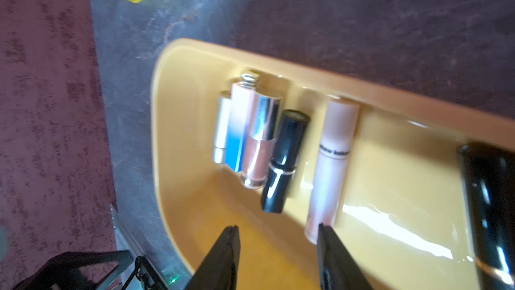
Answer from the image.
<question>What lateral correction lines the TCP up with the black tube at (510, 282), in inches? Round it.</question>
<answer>4 right</answer>
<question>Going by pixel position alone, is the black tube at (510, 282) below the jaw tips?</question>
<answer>yes</answer>
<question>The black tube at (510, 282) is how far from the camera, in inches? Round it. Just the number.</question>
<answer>3</answer>
